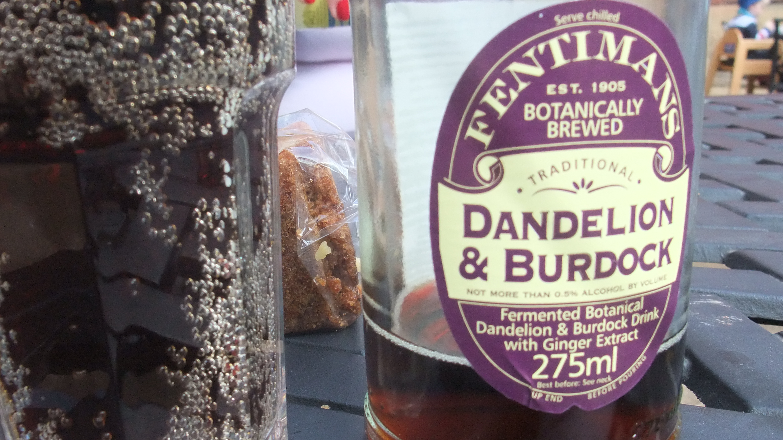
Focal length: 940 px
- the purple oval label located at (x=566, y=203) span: 76 mm
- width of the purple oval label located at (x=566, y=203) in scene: 47 mm
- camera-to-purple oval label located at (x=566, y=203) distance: 169 mm
